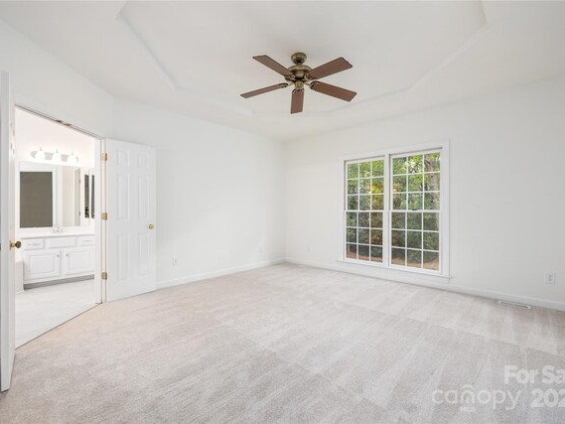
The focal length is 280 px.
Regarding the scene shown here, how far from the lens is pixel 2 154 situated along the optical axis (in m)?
2.00

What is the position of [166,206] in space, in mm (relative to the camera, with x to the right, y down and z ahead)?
(-1857, -94, 4584)

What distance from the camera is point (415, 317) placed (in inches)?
127

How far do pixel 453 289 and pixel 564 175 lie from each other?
78.4 inches

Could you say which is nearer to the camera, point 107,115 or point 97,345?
point 97,345

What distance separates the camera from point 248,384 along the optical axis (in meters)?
2.03

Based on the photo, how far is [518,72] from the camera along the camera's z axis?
3.25 meters

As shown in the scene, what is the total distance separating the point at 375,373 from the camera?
212cm

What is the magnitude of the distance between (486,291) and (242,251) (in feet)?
13.5

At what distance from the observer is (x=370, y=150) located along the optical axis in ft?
16.8

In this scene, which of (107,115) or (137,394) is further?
(107,115)

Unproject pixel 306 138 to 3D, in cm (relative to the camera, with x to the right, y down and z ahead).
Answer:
(53, -160, 618)

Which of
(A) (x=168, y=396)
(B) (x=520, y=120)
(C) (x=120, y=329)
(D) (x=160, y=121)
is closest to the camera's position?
(A) (x=168, y=396)

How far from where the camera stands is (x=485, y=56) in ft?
9.47

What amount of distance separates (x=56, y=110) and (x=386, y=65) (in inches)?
141

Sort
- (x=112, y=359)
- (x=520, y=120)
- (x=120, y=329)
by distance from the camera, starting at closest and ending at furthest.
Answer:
(x=112, y=359) < (x=120, y=329) < (x=520, y=120)

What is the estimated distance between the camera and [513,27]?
2.42 meters

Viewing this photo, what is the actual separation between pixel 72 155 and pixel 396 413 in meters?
6.28

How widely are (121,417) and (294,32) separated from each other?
3.22 metres

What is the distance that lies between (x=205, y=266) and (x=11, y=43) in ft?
12.1

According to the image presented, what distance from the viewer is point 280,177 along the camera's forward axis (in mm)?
6530

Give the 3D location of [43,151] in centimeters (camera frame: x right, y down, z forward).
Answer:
(-419, -106, 507)

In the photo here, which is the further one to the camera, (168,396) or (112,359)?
(112,359)
